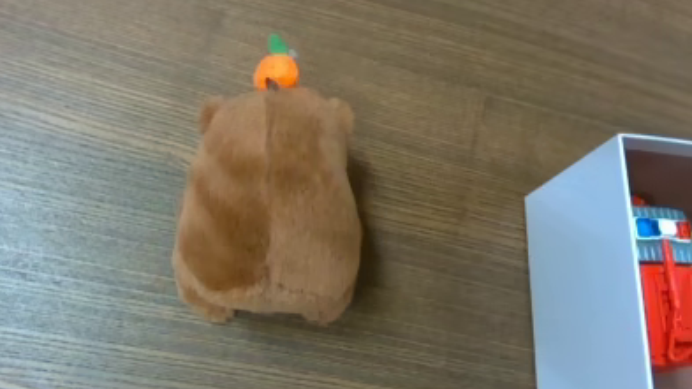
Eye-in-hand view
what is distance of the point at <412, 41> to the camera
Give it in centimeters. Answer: 35.9 centimeters.
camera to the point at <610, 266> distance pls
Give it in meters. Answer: 0.238 meters.
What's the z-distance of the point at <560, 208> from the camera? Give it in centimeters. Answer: 28.3 centimeters.
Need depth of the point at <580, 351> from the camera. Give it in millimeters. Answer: 254 millimeters.
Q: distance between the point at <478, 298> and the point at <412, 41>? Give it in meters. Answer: 0.163 meters.
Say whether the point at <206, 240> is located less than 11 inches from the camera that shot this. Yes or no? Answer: Yes.
